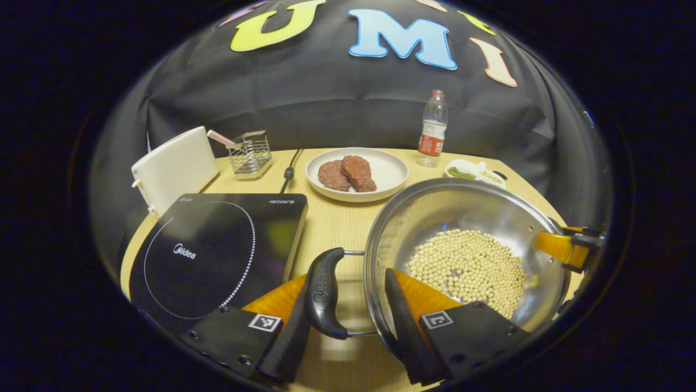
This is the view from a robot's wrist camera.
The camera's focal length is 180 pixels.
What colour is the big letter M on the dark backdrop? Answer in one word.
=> Blue
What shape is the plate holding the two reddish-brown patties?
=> The plate is round.
depth from camera for the spot at (x=218, y=205)
(Unit: cm)
=> 20.8 centimeters
For this image, determine the depth of the table at (x=331, y=223). (Unit: cm)
=> 26.5 centimeters
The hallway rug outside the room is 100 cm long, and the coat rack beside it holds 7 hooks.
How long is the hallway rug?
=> 100 cm long
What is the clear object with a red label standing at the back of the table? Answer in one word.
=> Bottle
